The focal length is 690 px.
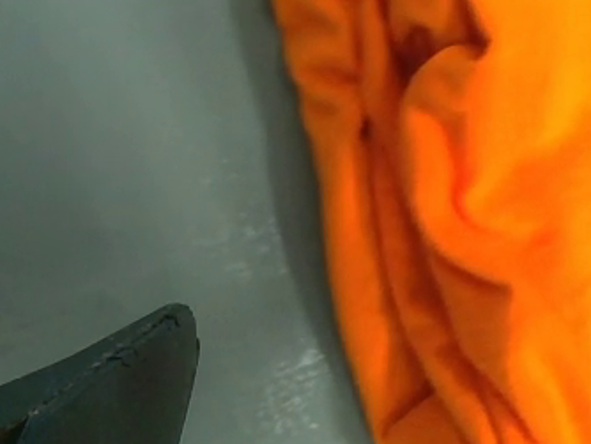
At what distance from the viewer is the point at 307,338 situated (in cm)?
18.9

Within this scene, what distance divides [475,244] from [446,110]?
35mm

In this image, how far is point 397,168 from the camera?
0.173 meters

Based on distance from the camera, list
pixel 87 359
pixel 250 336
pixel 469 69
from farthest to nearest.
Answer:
pixel 250 336, pixel 469 69, pixel 87 359

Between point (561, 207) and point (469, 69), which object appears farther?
point (561, 207)

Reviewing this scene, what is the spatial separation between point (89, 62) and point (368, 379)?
105mm

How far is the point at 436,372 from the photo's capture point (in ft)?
0.572

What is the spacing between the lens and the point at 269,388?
18.5 cm

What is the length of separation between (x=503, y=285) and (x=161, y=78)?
0.321 feet

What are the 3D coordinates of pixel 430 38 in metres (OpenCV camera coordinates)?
(0.033, -0.044, 0.164)

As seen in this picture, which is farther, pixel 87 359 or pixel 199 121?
pixel 199 121

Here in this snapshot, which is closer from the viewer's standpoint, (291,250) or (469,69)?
(469,69)

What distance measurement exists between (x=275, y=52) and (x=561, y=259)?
0.314 feet

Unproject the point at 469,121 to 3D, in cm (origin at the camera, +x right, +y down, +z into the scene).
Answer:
(4.1, -2.4, 15.9)

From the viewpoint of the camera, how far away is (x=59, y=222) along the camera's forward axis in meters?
0.164

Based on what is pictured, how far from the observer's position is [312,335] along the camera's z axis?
0.190 m

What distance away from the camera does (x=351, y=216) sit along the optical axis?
6.92 inches

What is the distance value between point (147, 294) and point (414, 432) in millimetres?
78

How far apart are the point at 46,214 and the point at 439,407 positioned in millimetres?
107

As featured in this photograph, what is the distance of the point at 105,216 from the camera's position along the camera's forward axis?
16.8cm

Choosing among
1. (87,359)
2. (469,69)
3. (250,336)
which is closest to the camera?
(87,359)

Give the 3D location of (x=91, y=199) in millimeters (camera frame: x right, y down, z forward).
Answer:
(-47, -5, 167)

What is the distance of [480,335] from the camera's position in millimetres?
166
